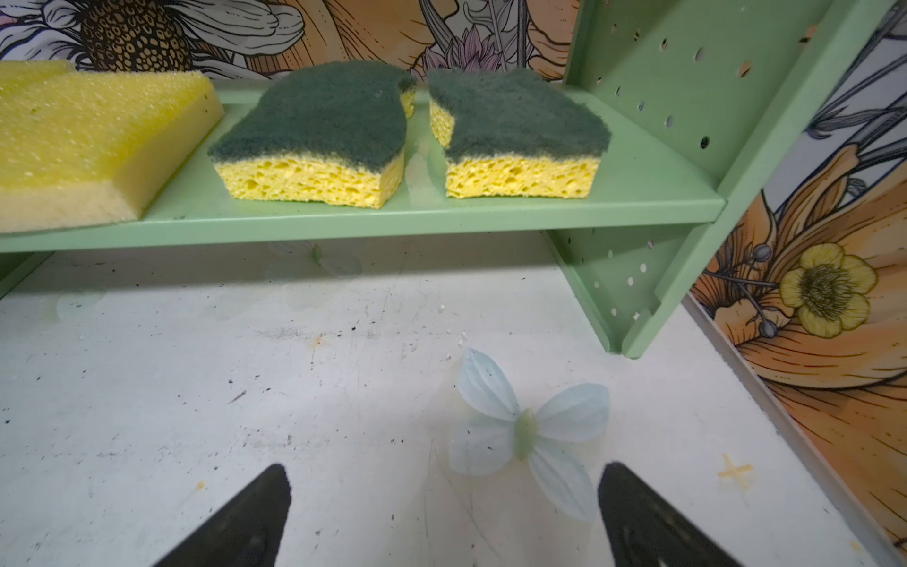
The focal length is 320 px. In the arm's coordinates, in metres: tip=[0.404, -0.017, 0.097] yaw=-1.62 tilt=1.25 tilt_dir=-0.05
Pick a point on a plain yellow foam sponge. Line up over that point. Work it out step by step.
Plain yellow foam sponge: pixel (102, 134)
Going straight down, the gripper lands at: (438, 547)
Error right in the picture ≈ -0.127 m
Error up in the picture ≈ 0.094 m
Picture right, in the arm's axes = (cos(yaw), sin(yaw)) = (cos(-1.62), sin(-1.62)) = (-0.049, -0.999)
Picture up, in the arm's axes = (-sin(yaw), cos(yaw)) = (0.999, -0.049)
Move = error right × picture right + error up × picture up = -0.127 × (-0.049, -0.999) + 0.094 × (0.999, -0.049) = (0.100, 0.122) m
Target = tip + move = (0.404, -0.017) + (0.100, 0.122) = (0.504, 0.105) m
Length of the move = √(0.100² + 0.122²) = 0.158 m
Lined up before moving (within 0.02 m)? 0.158 ≥ 0.02, so no
